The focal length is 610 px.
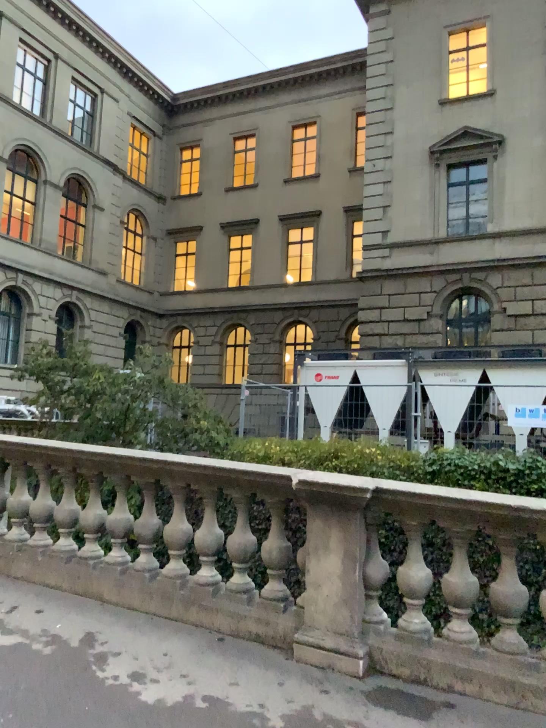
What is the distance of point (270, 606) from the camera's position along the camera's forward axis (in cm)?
381

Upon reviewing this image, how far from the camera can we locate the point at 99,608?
4.06 metres

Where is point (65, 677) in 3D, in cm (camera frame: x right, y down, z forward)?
(-106, 164, 311)

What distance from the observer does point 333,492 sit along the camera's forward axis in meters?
3.57

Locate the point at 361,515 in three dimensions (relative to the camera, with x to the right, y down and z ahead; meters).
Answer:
(0.53, 0.94, 3.58)

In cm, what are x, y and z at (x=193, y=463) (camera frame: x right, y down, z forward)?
(-53, 73, 412)

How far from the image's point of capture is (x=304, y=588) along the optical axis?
3.62m

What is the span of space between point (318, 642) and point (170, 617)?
1.04 m

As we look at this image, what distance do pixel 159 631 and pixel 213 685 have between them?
73cm

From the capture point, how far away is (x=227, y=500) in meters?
4.09

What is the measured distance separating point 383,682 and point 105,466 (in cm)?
238

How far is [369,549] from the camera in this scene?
3590 mm

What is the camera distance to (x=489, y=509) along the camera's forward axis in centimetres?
325

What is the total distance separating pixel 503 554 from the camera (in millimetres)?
3262

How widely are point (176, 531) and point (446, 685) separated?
1.92 metres

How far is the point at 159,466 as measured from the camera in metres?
4.22
